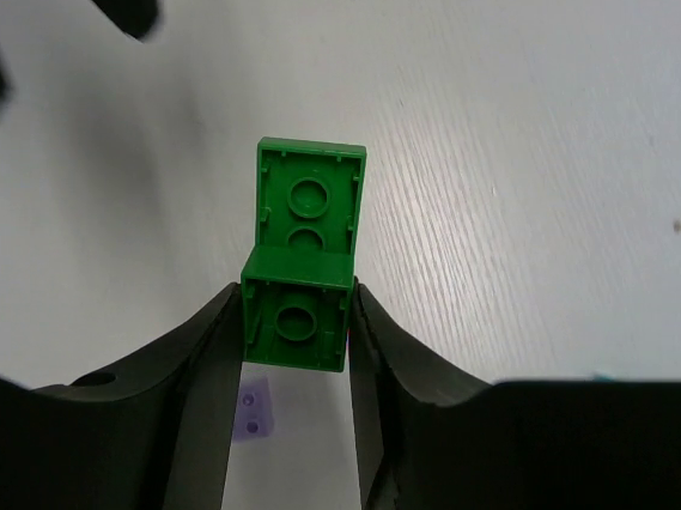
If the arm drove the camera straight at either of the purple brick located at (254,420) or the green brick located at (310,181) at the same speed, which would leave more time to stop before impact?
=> The purple brick.
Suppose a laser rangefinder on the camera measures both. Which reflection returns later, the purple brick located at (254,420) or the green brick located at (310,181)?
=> The purple brick.
